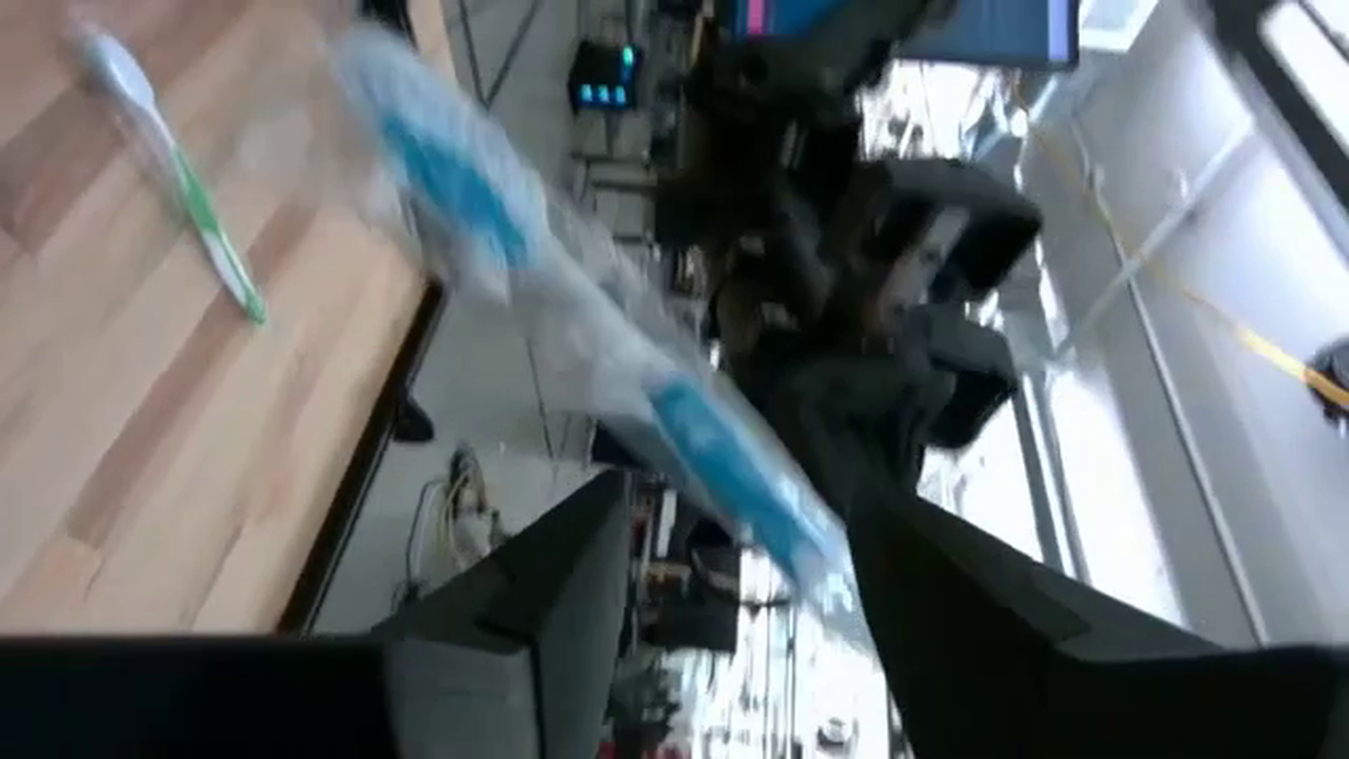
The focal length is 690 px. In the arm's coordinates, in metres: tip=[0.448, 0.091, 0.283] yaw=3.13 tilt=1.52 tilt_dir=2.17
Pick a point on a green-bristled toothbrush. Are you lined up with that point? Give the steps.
Green-bristled toothbrush: pixel (114, 64)
Where the gripper would land if lowered vertically: left of the image
Offset right in the image ≈ 0.186 m
Offset up in the image ≈ -0.155 m
Image right, in the arm's axes = (cos(yaw), sin(yaw)) = (cos(3.13), sin(3.13)) = (-1.000, 0.012)
Image up, in the arm's axes = (-sin(yaw), cos(yaw)) = (-0.012, -1.000)
Move = offset right · image right + offset up · image up = 0.186 · (-1.000, 0.012) + (-0.155) · (-0.012, -1.000) = (-0.184, 0.157) m
New position = tip + move = (0.448, 0.091) + (-0.184, 0.157) = (0.264, 0.248) m
Length of the move = √((-0.184)² + 0.157²) = 0.242 m
Lined up (within 0.02 m)? 0.242 ≥ 0.02, so no
